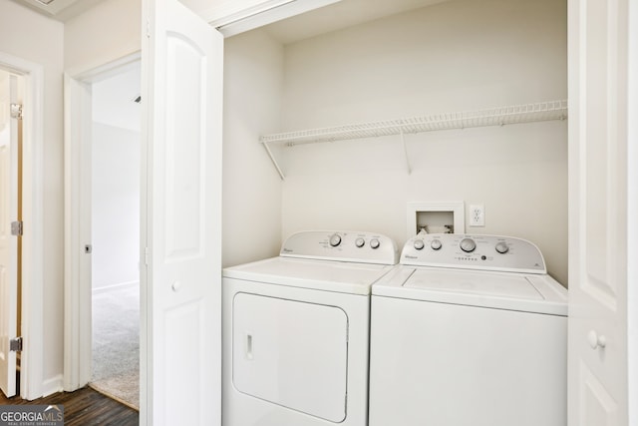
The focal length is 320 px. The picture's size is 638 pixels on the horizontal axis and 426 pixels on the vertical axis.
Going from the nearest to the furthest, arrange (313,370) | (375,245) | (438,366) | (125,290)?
(438,366) → (313,370) → (375,245) → (125,290)

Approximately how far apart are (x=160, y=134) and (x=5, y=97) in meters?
1.83

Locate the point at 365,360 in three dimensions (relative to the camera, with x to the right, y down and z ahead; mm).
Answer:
(178, 565, 1227)

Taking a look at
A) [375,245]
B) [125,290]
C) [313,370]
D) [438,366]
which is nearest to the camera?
[438,366]

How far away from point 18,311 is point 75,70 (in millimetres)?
1617

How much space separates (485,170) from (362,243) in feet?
2.60

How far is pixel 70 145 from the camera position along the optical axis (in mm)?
2078

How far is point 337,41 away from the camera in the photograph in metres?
2.21

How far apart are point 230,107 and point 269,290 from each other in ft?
3.57

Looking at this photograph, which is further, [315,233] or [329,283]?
[315,233]

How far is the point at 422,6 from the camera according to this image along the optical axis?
1.94m

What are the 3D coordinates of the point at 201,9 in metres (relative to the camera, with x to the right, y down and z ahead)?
(-0.55, -0.96, 1.51)

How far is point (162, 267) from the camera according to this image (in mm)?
1226

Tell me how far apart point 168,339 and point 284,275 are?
52 centimetres

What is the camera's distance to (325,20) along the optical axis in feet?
6.92

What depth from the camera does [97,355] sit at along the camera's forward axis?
2598 mm

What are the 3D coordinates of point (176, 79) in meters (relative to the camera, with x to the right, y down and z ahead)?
(-0.57, -0.54, 1.29)

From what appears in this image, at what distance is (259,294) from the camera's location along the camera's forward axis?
4.80 feet

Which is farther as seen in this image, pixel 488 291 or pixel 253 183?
pixel 253 183

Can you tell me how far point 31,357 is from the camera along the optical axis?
1.99 meters

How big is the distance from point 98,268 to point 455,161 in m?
4.93

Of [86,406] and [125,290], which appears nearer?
[86,406]

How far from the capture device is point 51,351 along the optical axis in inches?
82.0
